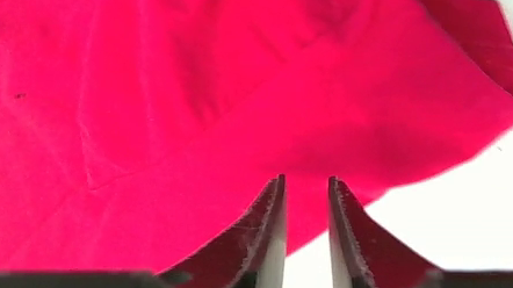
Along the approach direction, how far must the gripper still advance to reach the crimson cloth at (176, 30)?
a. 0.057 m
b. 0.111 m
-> b
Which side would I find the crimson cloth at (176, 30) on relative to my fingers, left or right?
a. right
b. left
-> b
